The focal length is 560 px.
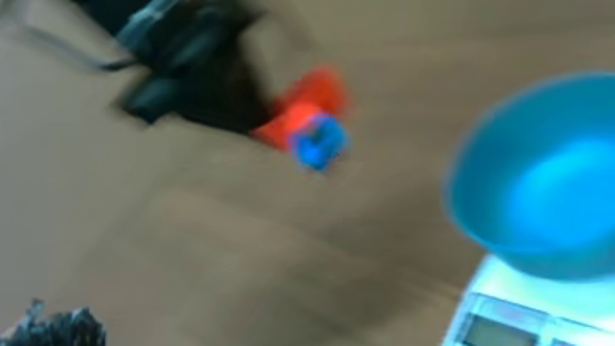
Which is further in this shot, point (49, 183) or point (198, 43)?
point (49, 183)

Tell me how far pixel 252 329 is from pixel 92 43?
552 millimetres

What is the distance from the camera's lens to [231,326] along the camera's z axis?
627 millimetres

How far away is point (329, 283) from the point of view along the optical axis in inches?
22.87

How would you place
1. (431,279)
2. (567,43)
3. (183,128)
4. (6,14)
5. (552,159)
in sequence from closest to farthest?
(552,159)
(431,279)
(567,43)
(6,14)
(183,128)

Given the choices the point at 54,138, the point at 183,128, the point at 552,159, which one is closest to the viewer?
the point at 552,159

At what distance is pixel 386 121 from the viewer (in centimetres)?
74.2

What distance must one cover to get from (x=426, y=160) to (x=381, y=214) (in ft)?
0.271

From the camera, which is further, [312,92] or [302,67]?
[302,67]

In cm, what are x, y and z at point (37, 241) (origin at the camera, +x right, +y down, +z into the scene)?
(-41.1, 10.4, 92.7)

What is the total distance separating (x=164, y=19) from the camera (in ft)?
1.101

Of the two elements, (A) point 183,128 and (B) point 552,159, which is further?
(A) point 183,128

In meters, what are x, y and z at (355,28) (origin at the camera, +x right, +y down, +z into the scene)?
(0.084, -0.248, 0.946)

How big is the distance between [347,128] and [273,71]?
1.228 ft

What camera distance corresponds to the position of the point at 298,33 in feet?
3.571

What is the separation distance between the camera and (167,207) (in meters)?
0.952

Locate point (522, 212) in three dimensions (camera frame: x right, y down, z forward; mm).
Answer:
(174, 32, 435)

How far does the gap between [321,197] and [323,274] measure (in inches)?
5.15

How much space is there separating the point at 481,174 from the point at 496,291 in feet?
0.301

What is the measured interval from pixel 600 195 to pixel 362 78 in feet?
1.710

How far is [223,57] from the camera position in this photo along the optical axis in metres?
0.350

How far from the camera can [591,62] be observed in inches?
22.57

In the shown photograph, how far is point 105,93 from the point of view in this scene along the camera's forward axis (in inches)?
36.87
